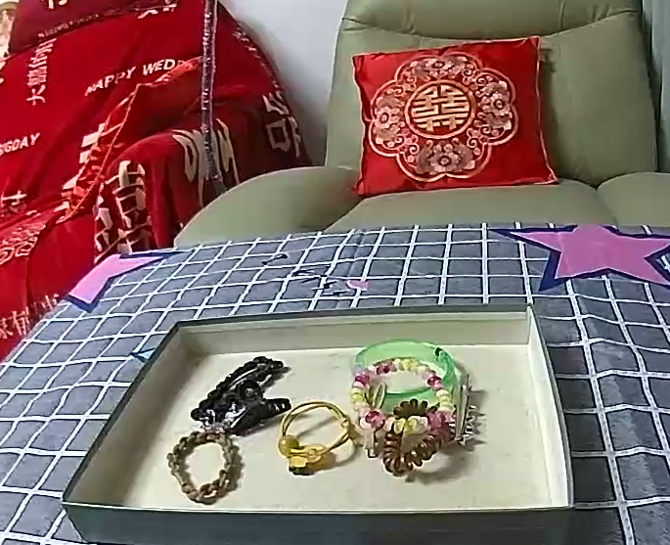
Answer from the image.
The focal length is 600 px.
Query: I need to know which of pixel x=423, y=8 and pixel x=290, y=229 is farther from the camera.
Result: pixel x=423, y=8
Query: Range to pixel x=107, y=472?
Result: approx. 0.37m
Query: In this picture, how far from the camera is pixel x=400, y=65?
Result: approx. 1.32m
